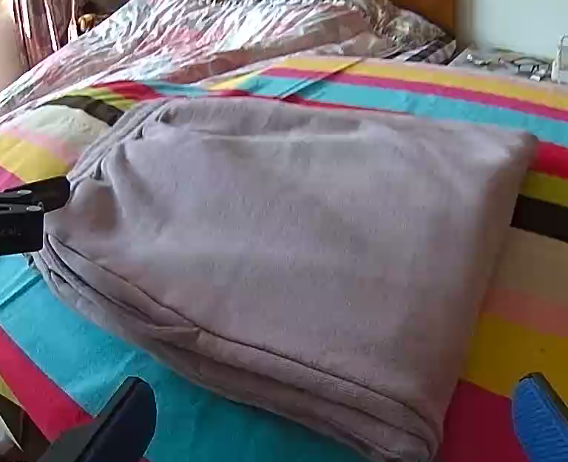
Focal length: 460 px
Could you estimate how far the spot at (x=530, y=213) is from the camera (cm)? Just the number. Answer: 27.9
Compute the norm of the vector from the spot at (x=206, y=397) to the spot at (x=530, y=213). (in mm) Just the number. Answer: 237
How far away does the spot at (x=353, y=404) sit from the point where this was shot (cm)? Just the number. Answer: 15.0
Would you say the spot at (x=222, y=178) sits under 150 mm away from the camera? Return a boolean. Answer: false
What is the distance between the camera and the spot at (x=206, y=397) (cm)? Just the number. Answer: 20.2
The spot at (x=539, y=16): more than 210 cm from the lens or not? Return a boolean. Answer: false
